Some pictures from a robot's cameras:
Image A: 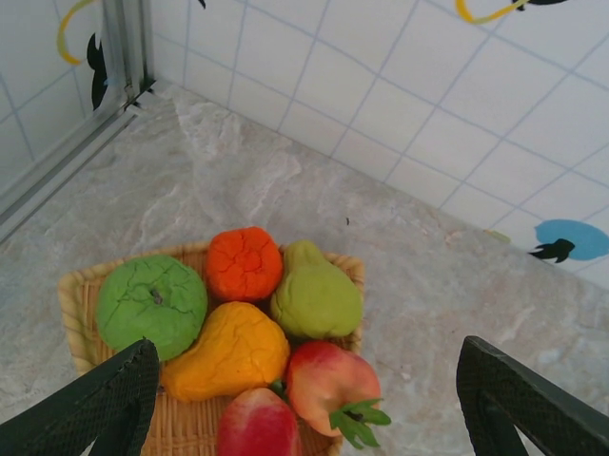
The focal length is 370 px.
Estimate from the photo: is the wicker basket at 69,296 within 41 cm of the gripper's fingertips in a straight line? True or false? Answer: true
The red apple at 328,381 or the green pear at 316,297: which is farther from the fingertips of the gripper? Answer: the green pear
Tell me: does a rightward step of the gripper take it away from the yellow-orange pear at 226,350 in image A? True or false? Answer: true
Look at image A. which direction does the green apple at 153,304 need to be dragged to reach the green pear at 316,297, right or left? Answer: right
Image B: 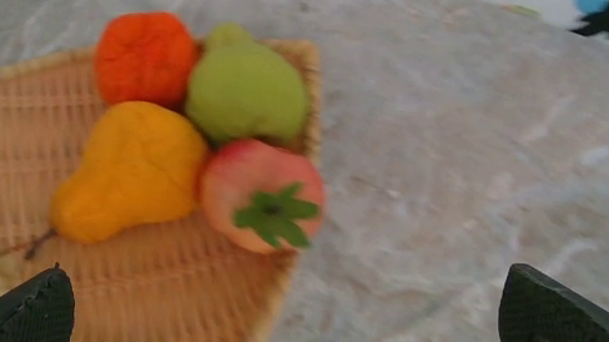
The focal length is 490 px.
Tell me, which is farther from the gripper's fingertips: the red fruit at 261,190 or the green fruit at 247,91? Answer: the green fruit
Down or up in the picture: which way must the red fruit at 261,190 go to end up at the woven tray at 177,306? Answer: down
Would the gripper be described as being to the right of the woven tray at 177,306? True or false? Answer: true
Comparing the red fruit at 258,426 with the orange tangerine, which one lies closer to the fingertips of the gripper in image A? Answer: the red fruit
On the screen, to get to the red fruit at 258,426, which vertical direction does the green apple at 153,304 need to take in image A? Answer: down
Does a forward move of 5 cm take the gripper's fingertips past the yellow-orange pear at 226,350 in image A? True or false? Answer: false
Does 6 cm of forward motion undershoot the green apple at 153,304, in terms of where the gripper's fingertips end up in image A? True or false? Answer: true
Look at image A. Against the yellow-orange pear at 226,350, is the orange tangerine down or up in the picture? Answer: up
